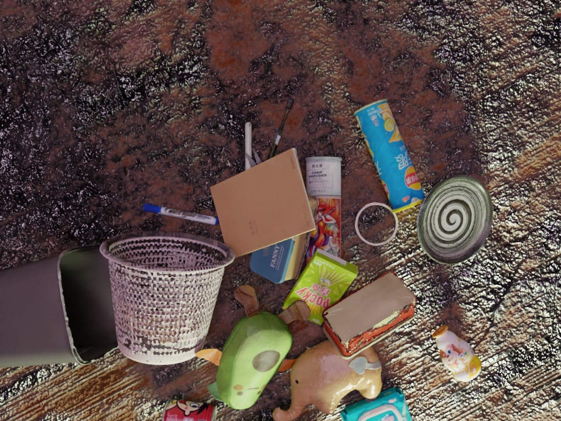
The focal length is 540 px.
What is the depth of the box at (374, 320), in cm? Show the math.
Edge pixels: (330, 340), (408, 288)
Physical size across the view: about 17.4 cm
Apparent size = sqrt((408 - 330)^2 + (340 - 288)^2) = 94 px
Depth = focal length * physical size / apparent size = 540 * 17.4 / 94 = 100.0 cm
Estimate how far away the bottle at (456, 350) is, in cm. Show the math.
Edge pixels: (437, 328), (473, 378)
Physical size across the view: about 12.0 cm
Apparent size = sqrt((473 - 437)^2 + (378 - 328)^2) = 62 px
Depth = focal length * physical size / apparent size = 540 * 12.0 / 62 = 104.5 cm
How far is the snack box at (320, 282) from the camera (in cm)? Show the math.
Edge pixels: (346, 261), (308, 320)
Physical size across the view: about 13.1 cm
Apparent size = sqrt((346 - 308)^2 + (320 - 261)^2) = 70 px
Depth = focal length * physical size / apparent size = 540 * 13.1 / 70 = 101.1 cm
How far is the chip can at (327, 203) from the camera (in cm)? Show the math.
Edge pixels: (324, 156), (324, 251)
Physical size across the view: about 18.2 cm
Apparent size = 251 - 156 = 95 px
Depth = focal length * physical size / apparent size = 540 * 18.2 / 95 = 103.5 cm
